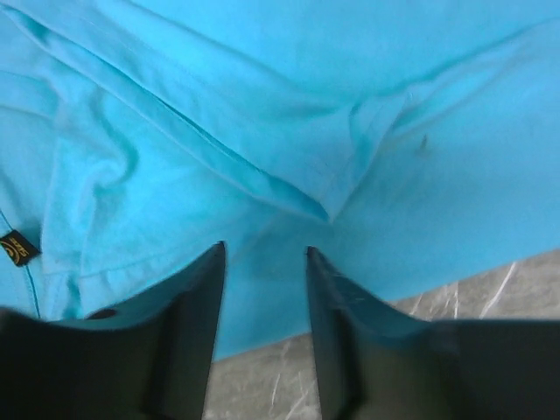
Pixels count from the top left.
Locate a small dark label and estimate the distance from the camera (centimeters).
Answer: [15, 248], 16.3 centimeters
